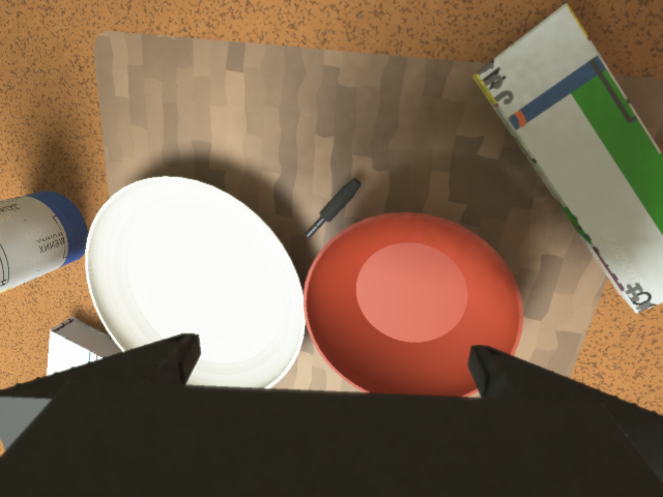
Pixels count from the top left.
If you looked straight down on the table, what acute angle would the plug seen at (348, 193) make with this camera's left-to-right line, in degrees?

49 degrees

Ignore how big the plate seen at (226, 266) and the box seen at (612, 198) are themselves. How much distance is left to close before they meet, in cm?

10.6 centimeters

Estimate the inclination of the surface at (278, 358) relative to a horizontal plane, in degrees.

39 degrees

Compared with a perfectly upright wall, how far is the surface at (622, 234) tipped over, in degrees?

90 degrees

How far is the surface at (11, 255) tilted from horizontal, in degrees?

90 degrees

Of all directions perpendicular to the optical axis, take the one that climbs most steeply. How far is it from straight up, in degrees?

65 degrees

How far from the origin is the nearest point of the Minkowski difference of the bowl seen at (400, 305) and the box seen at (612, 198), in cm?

2.9 centimeters

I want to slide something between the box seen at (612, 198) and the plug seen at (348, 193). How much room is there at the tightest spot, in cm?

6.3 centimeters

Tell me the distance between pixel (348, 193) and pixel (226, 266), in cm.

8.1 centimeters

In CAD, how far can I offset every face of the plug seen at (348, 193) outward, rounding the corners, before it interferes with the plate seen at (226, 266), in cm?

1.3 centimeters

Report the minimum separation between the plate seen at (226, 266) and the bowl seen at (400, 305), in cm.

0.5 centimeters

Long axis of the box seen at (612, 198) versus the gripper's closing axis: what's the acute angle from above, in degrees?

49 degrees

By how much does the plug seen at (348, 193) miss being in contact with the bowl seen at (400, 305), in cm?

1.6 centimeters

